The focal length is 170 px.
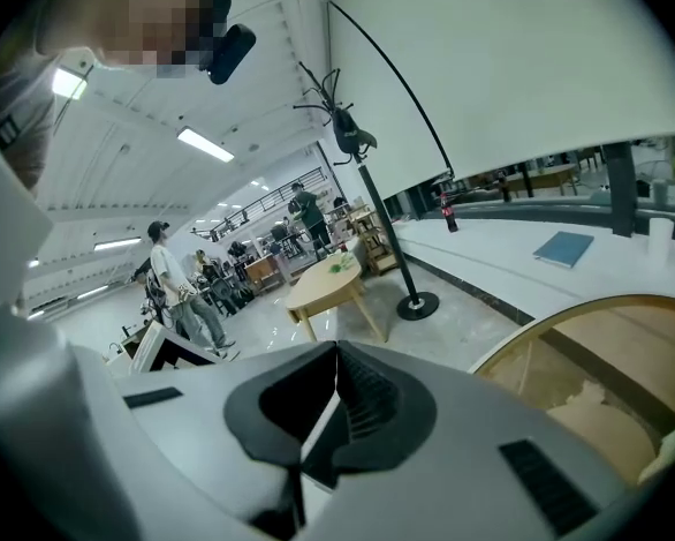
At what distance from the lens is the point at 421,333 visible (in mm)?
916

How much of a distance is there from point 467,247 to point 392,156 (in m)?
1.178

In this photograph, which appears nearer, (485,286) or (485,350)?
(485,350)

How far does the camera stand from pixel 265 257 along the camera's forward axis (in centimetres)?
369.0

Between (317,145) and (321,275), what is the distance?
3.775 meters

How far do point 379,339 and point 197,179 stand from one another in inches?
166.25

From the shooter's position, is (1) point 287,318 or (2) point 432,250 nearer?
(2) point 432,250

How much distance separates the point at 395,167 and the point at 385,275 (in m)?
1.140

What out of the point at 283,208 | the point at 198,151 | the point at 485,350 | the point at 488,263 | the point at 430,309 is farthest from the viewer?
the point at 283,208

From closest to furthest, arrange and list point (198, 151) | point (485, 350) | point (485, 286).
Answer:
point (485, 350), point (485, 286), point (198, 151)

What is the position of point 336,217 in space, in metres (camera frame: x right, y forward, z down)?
(-0.015, 4.035, -1.265)

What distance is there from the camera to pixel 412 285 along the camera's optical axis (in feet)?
3.607

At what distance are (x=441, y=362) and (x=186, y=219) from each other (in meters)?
5.418

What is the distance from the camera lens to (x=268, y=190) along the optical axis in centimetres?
391.8

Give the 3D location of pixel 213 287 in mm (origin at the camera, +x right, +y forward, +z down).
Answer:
(-2624, 3262, 399)

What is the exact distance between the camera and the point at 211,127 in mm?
1749

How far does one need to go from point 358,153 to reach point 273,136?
3.098m

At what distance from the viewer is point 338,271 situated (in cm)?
111.2

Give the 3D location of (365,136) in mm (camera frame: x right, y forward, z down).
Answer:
(163, 836, -767)

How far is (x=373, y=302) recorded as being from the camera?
4.905ft

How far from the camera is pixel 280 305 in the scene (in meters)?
2.685

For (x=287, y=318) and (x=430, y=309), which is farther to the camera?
(x=287, y=318)

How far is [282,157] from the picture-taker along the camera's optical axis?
334.3cm
